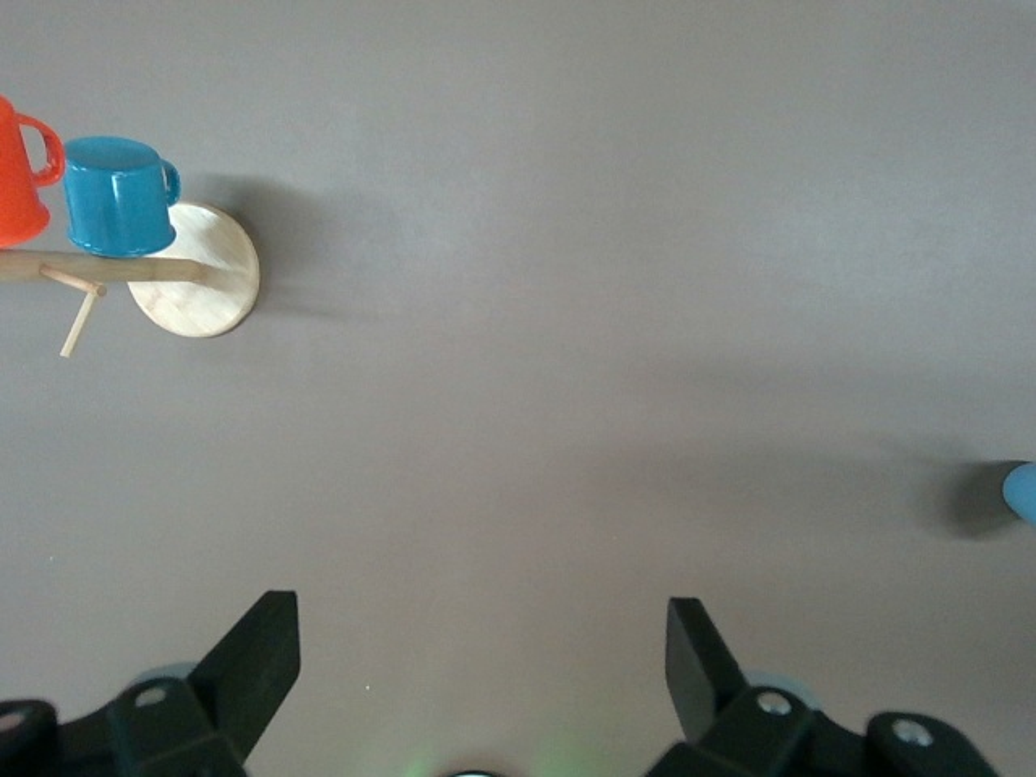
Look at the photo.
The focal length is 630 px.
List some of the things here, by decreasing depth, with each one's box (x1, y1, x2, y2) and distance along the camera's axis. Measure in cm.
1. light blue object: [743, 670, 822, 711], 68.6 cm
2. wooden mug tree: [0, 202, 261, 358], 61.4 cm
3. blue mug: [63, 136, 180, 257], 46.1 cm

